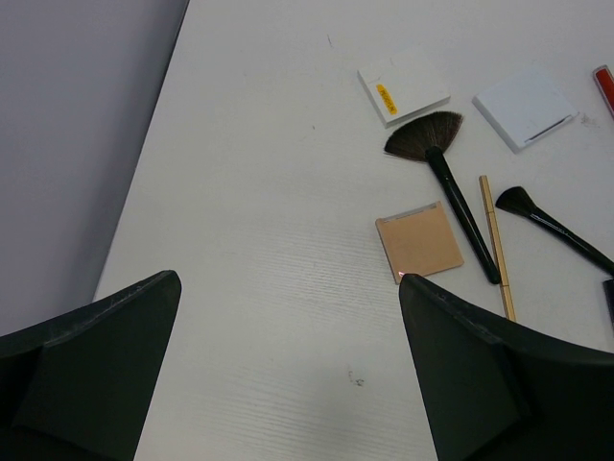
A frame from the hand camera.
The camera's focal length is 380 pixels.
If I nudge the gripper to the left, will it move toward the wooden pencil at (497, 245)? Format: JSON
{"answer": false}
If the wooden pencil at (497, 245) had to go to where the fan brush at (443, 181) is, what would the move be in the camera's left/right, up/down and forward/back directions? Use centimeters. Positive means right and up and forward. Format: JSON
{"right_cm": -4.6, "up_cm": 6.3, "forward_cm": 1.7}
